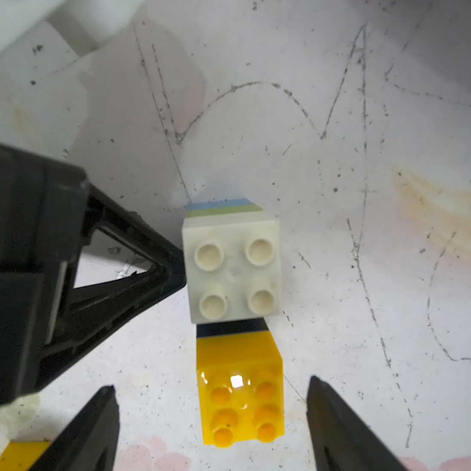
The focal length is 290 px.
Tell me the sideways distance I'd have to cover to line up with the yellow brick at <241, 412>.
right 1.1 cm
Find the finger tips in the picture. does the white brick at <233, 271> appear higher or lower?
higher
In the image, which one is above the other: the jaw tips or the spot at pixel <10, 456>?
the jaw tips
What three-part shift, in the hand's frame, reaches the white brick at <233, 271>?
right 0.7 cm / up 3.7 cm / forward 1.9 cm
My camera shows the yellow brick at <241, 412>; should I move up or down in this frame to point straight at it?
down
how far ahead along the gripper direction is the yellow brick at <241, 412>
0.5 cm
